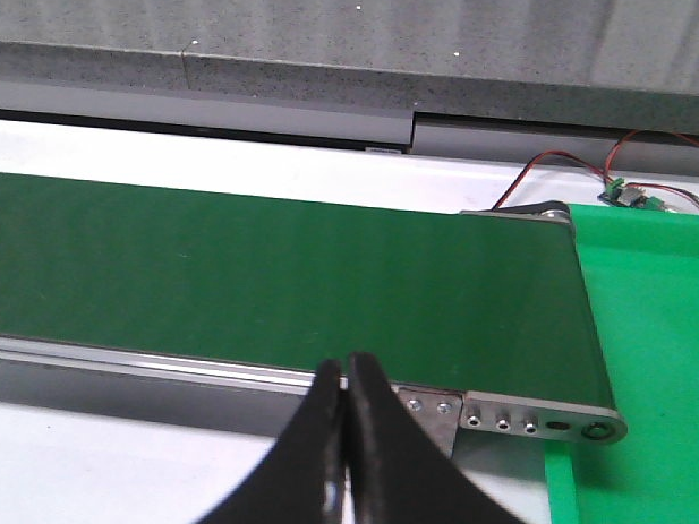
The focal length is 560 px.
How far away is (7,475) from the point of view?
320 mm

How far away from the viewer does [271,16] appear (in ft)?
1.961

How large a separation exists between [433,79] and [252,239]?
0.243 m

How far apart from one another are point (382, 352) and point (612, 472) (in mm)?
151

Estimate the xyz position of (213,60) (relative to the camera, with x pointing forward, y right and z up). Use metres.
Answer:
(0.519, -0.127, 0.189)

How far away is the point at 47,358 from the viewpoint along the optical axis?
0.311 metres

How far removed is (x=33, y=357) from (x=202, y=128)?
1.115ft

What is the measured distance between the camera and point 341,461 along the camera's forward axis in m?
0.084

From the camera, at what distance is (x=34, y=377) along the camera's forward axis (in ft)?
1.135

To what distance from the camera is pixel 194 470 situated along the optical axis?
0.326 m

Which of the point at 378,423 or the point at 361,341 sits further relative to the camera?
the point at 361,341

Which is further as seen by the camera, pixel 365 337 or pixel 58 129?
pixel 58 129

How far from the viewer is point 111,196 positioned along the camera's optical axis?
1.318ft

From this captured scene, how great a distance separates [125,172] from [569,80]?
422 mm

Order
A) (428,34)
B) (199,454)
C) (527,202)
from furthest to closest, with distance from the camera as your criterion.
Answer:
(428,34) → (527,202) → (199,454)

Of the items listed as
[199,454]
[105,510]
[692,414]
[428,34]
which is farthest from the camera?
[428,34]

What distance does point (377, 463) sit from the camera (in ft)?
0.248

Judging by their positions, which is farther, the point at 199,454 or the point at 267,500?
the point at 199,454

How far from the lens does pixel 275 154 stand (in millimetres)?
569

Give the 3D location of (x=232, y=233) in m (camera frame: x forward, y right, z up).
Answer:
(0.377, -0.079, 0.019)

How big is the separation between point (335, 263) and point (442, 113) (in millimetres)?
263

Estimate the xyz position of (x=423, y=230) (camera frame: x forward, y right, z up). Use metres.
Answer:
(0.382, 0.050, 0.022)

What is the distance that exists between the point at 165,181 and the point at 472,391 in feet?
1.213
